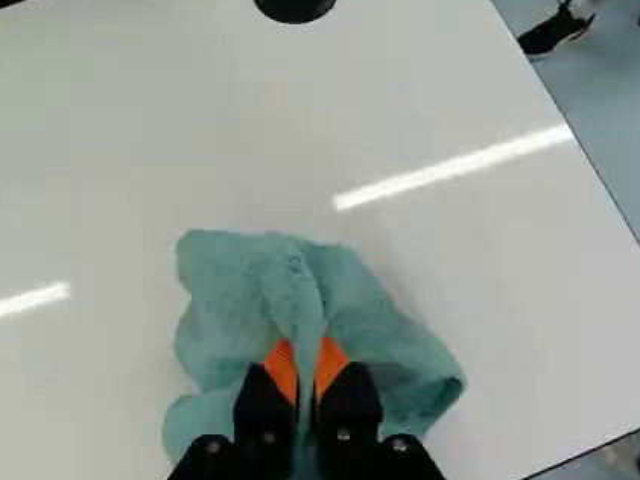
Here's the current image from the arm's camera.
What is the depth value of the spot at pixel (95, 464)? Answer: 24.0 cm.
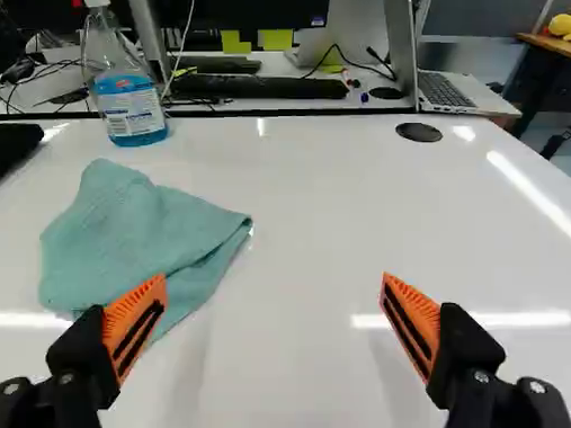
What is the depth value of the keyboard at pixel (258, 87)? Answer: 67.3 cm.
